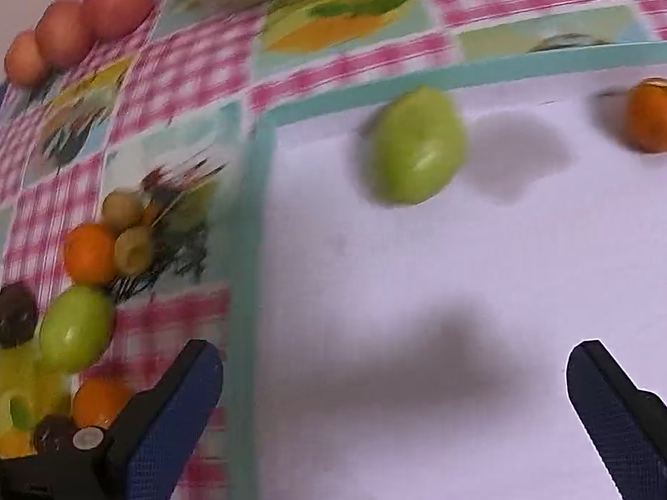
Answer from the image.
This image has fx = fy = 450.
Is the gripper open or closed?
The gripper is open, with its two fingers spread well apart.
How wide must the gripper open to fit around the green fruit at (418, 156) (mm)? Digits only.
42
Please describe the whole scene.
A robot gripper is held over a surface covered with a patterned cloth of pink checks and printed pictures. A white area with a teal border holds a green fruit and a small orange one. More round fruits in green, orange, brown and reddish tones are gathered on the cloth at the left.
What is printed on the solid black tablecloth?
It isn't solid black; it has pink-and-white checks and pictures.
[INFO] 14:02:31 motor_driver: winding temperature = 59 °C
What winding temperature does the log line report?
The log line reports a winding temperature of 59 °C.
